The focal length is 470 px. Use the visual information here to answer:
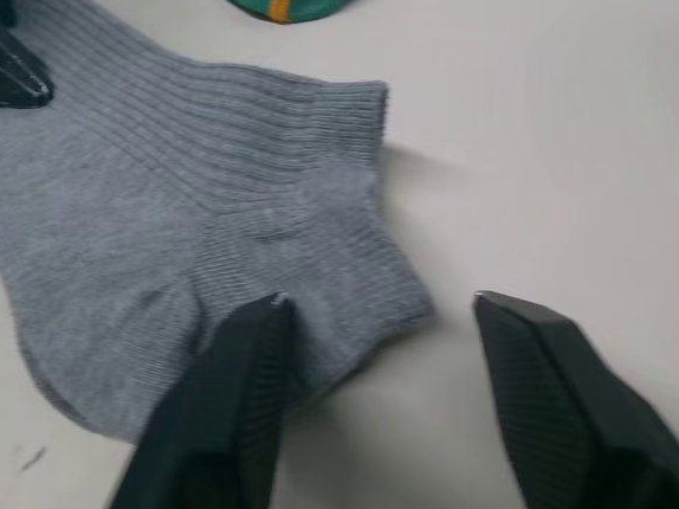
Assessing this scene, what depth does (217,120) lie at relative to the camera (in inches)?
5.01

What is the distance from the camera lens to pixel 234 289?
103 mm

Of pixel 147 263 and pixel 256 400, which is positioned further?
pixel 147 263

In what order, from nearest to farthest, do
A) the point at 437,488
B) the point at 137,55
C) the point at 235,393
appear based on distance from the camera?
the point at 235,393 → the point at 437,488 → the point at 137,55

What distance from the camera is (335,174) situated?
0.112 metres

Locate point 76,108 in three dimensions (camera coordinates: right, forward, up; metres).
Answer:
(-0.089, 0.156, 0.049)

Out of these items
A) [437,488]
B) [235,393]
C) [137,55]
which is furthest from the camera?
[137,55]

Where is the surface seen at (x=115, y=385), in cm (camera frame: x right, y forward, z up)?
(-4.5, 9.2, -2.6)

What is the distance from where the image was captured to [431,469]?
3.57 inches

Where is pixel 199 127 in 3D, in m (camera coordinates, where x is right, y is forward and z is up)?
(-0.039, 0.130, 0.036)

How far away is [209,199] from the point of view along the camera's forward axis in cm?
12.2

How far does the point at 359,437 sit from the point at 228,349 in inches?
1.57

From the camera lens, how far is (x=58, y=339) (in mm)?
98

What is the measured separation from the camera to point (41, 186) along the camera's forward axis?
0.137 meters

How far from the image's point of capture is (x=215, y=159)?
125mm

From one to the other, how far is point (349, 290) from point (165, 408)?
1.73 inches

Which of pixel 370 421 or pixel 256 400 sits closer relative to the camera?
pixel 256 400

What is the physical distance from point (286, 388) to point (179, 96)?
93 millimetres

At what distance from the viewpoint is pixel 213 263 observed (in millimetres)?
109

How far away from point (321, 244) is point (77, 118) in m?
0.106

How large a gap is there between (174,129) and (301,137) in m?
0.042

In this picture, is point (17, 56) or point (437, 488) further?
point (17, 56)

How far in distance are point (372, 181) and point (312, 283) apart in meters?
0.027
